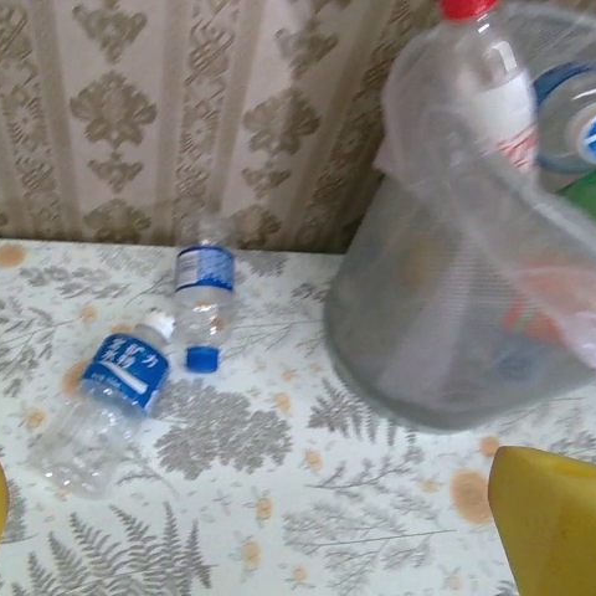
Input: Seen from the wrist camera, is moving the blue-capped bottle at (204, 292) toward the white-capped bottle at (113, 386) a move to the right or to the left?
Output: left
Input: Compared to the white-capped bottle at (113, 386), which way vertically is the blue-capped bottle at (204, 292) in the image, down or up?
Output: up
